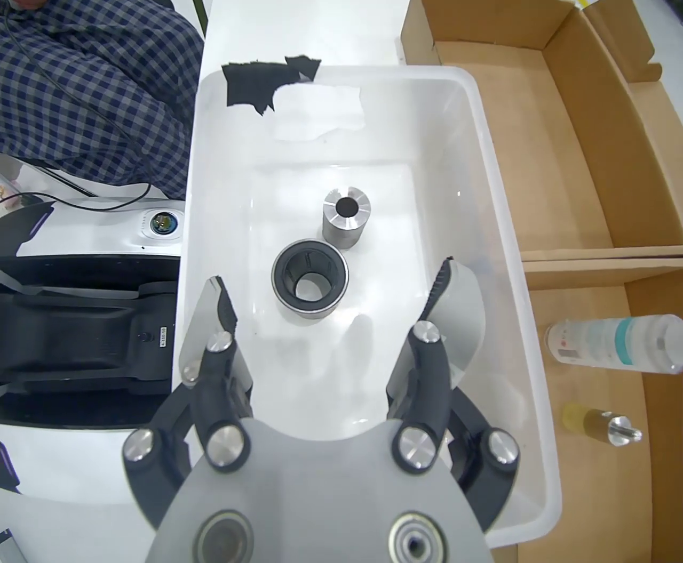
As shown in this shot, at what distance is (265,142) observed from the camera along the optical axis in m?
0.228

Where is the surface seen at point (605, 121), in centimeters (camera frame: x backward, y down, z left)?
(-25.2, -16.6, -30.0)

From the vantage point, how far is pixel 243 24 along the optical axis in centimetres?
30.8

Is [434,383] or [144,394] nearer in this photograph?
[434,383]

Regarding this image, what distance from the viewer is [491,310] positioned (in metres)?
0.163

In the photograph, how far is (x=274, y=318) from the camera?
22.9 centimetres

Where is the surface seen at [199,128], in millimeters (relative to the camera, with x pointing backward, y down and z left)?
(-163, -93, 89)

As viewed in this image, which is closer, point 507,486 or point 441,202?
point 507,486

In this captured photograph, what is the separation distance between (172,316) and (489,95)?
672 mm

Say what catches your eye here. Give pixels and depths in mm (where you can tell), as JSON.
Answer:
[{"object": "clear bin", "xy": [484, 176]}, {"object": "bottle", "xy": [613, 342]}, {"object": "metal cylinder", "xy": [345, 215], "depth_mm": 199}, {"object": "black ring", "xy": [309, 285]}]

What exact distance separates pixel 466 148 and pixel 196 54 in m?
0.511

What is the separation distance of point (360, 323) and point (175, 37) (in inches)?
21.89

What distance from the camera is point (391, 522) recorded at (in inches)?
1.80

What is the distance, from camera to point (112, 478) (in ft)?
1.289

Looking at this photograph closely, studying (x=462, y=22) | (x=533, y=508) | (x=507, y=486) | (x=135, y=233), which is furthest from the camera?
(x=135, y=233)

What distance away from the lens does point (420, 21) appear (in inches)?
9.63

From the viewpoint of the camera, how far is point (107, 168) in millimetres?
425

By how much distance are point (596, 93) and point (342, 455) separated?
1.419 feet
